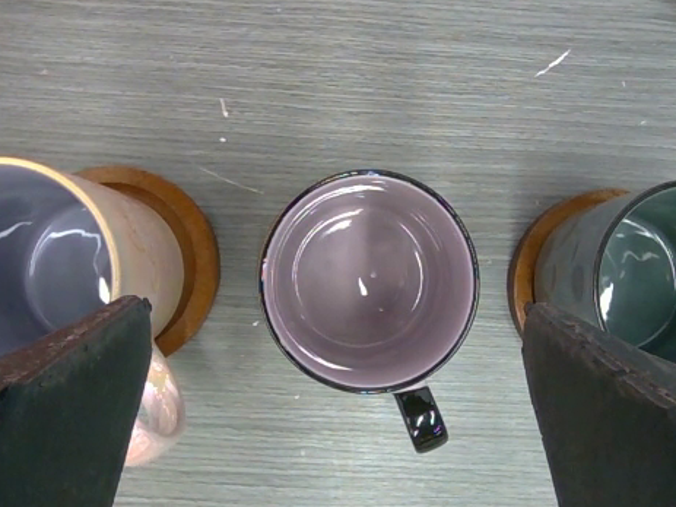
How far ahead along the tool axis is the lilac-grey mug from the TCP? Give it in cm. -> ~12.0 centimeters.
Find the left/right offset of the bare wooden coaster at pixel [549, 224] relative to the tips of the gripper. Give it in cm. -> 11.3 centimeters to the right.
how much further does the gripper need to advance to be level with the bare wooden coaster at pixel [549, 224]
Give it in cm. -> ~14.3 centimeters.
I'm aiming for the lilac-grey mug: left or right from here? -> Right.
